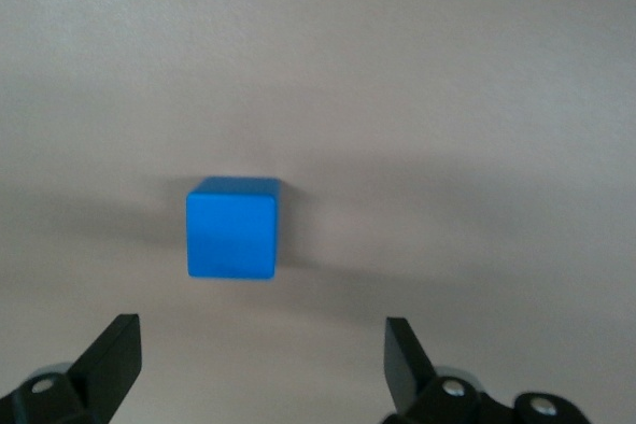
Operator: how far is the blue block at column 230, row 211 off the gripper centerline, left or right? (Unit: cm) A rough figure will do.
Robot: 2 to the left
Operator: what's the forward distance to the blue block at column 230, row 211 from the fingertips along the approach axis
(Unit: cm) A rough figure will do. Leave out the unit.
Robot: 6
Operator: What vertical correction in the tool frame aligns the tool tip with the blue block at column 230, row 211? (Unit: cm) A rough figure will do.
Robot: 3 up
